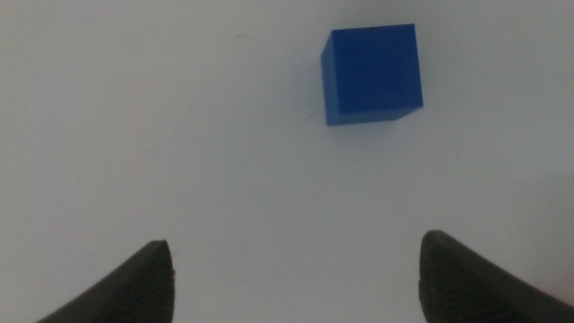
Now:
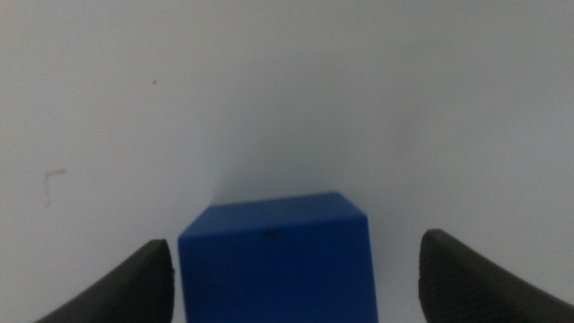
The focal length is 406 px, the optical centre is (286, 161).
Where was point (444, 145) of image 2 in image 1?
[443, 36]
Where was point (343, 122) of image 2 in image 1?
[385, 22]
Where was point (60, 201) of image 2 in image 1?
[224, 59]
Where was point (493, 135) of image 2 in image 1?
[471, 31]
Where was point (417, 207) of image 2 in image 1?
[428, 71]
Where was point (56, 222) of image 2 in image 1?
[221, 71]
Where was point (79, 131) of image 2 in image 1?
[236, 20]
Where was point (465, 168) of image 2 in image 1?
[455, 49]
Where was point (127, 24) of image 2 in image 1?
out of view
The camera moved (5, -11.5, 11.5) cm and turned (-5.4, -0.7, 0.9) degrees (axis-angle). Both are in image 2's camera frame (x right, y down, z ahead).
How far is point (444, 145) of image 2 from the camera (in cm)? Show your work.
Match in image 1: (443, 36)
Lens distortion: small
Corrected for the turn = (443, 36) rotated by (5.4, 0.7, -0.9) degrees = (452, -11)
Parallax in y = -11 - 145 = -156 px
Pixels from centre = -11 - 161 = -172 px
Depth = (focal length · move down - pixels from centre · move ahead) / parallax = (406 · (-11.5) - (-172) · 11.5) / (-156) = (-4669 - (-1978)) / (-156) = -2691 / (-156) = 17.2 cm
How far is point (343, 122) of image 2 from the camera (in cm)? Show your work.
Match in image 1: (385, 22)
Lens distortion: small
Corrected for the turn = (385, 22) rotated by (5.4, 0.7, -0.9) degrees = (392, -24)
Parallax in y = -24 - 122 = -146 px
Pixels from centre = -24 - 161 = -185 px
Depth = (focal length · move down - pixels from centre · move ahead) / parallax = (406 · (-11.5) - (-185) · 11.5) / (-146) = (-4669 - (-2127.5)) / (-146) = -2541.5 / (-146) = 17.4 cm
